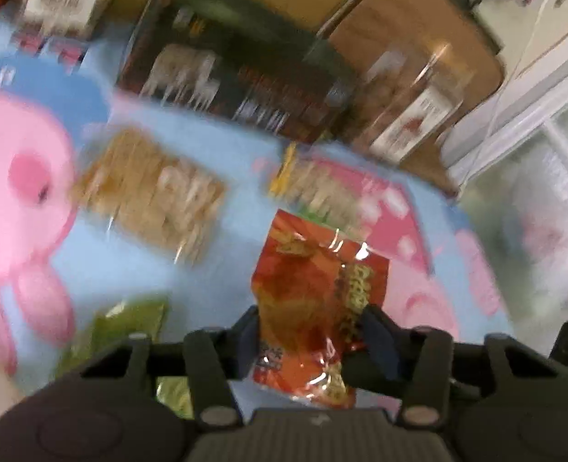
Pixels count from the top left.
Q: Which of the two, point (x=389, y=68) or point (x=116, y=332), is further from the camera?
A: Point (x=389, y=68)
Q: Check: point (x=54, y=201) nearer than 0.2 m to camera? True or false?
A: True
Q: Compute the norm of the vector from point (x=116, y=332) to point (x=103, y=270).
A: 0.035 m
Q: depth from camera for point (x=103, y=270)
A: 0.150 m
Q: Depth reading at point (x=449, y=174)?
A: 0.643 m
